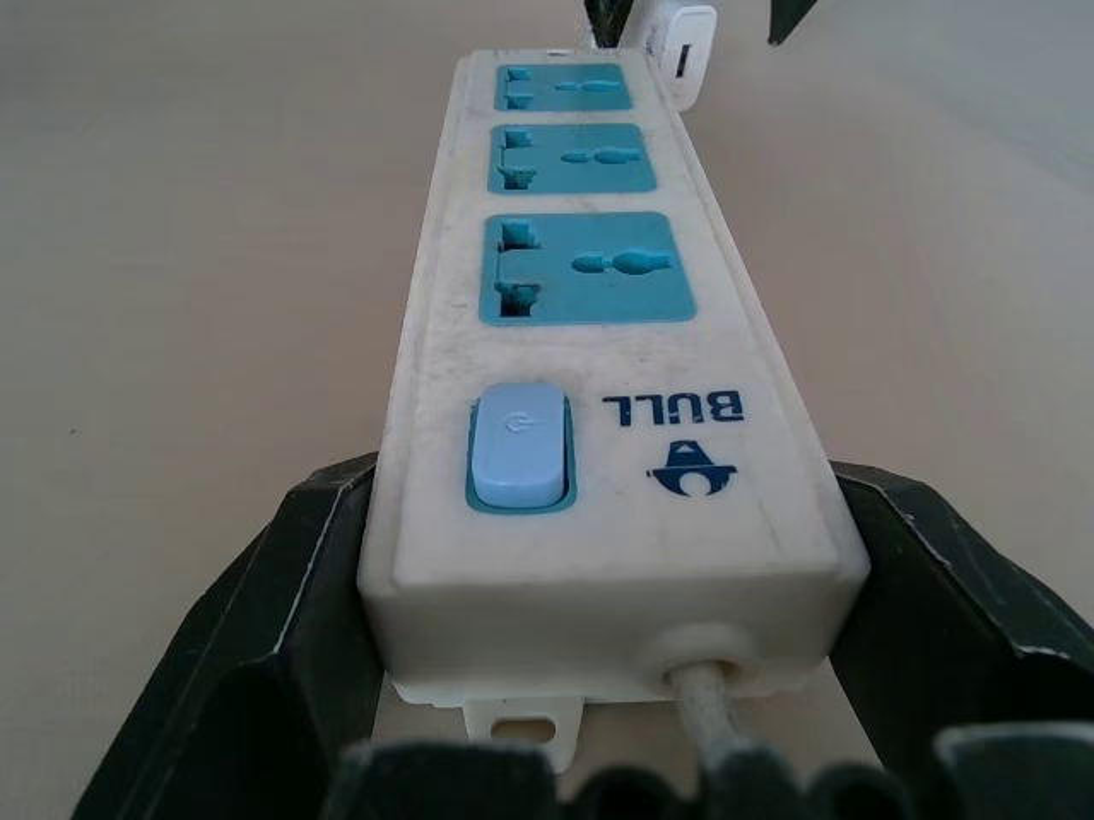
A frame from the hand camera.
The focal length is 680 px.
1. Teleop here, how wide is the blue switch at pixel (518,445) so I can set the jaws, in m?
0.01 m
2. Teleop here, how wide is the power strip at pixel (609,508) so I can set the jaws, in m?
0.06 m
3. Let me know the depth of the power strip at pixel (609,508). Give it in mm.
73 mm
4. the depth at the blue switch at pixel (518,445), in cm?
7 cm
